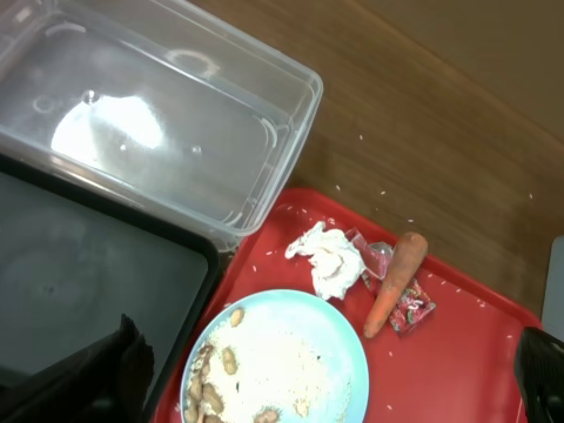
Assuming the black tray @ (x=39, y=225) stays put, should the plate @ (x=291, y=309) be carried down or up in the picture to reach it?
up
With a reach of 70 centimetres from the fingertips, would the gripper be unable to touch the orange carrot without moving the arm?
no
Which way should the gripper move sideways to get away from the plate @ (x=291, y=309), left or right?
right
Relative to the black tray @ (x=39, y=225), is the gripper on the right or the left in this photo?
right
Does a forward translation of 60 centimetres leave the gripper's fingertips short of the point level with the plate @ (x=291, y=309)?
no
